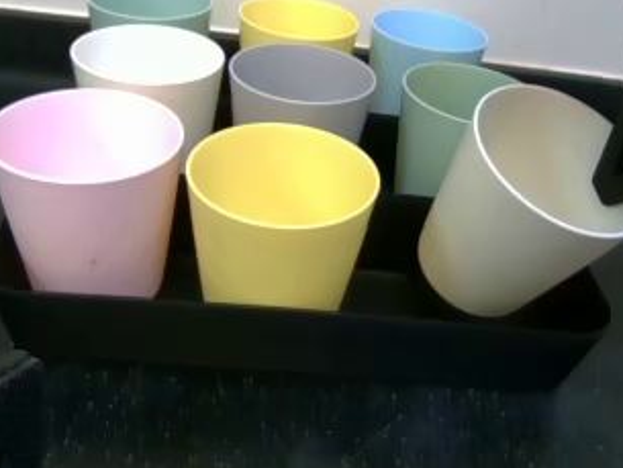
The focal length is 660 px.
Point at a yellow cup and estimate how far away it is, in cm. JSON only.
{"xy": [284, 182], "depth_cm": 30.9}
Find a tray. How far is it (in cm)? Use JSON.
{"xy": [397, 336], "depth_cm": 27.7}
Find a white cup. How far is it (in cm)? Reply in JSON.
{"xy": [152, 60], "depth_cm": 38.6}
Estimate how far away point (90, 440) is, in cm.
25.3
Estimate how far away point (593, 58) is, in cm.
51.2
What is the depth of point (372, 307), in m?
0.33
